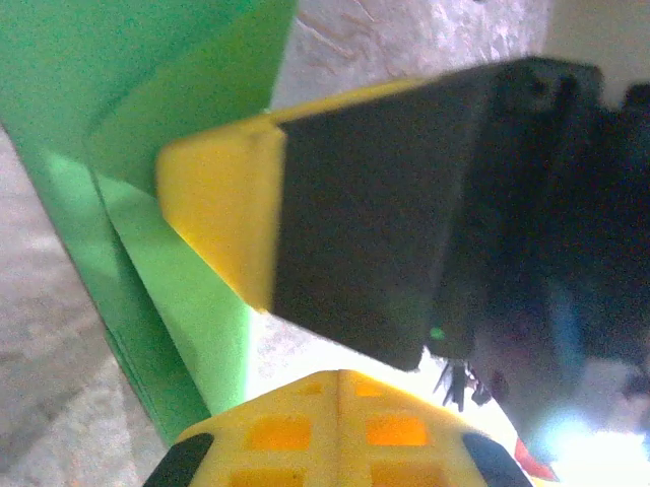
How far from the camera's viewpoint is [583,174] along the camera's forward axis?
0.242 ft

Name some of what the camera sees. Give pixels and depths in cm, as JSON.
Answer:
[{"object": "green paper", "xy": [92, 91], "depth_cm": 7.9}]

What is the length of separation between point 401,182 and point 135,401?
8.2cm

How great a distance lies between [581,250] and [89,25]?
102 millimetres

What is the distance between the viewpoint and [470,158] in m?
0.067

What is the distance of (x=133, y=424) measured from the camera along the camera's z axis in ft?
0.317

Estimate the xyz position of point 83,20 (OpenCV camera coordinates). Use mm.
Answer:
(-48, -43, 77)

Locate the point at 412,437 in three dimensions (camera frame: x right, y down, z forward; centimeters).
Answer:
(1.5, 3.5, 7.1)

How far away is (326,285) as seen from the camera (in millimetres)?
74

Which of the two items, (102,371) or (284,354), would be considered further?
(284,354)

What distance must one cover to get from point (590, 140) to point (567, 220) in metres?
0.016

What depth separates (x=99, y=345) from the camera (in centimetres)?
8.7

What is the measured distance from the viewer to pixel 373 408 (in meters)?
0.072

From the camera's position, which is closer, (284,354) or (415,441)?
(415,441)

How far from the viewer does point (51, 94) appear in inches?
2.91

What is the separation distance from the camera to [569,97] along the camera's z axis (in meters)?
0.070

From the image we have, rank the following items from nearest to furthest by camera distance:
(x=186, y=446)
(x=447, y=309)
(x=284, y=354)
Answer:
(x=186, y=446) → (x=447, y=309) → (x=284, y=354)

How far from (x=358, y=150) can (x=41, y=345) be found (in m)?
0.072
